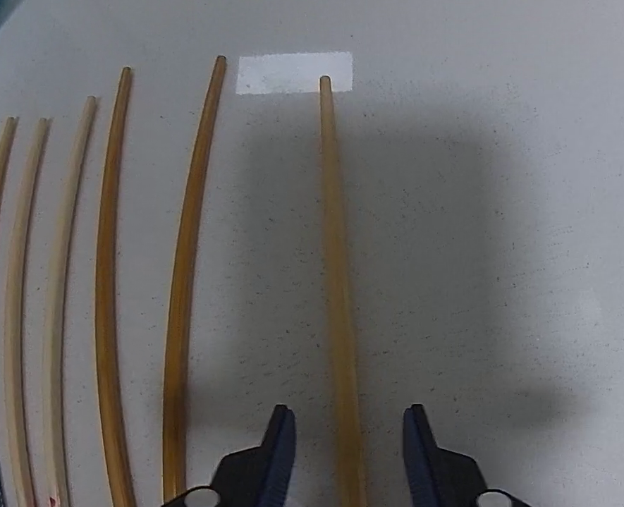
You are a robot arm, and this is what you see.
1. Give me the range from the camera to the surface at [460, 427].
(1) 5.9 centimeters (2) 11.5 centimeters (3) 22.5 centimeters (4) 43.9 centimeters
2
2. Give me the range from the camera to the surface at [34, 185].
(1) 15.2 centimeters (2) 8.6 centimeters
1
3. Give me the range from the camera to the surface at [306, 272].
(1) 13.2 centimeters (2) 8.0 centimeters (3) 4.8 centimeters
1
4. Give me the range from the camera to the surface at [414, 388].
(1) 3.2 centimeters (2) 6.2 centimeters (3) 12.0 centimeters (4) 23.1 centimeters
3
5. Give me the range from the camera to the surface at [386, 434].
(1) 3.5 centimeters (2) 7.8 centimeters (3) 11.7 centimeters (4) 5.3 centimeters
3
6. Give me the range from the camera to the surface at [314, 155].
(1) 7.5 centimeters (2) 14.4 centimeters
2
